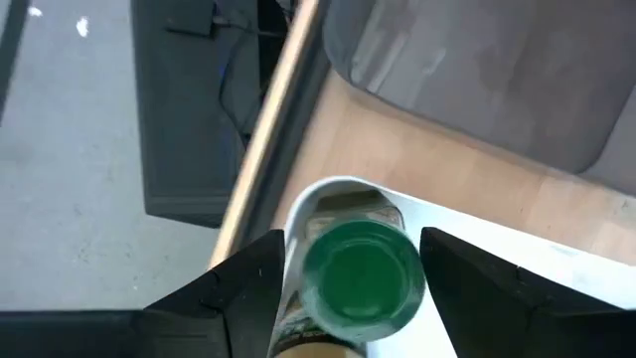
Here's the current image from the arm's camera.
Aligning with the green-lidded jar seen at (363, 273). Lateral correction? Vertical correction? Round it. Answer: The offset is 0 cm to the right and 1 cm down.
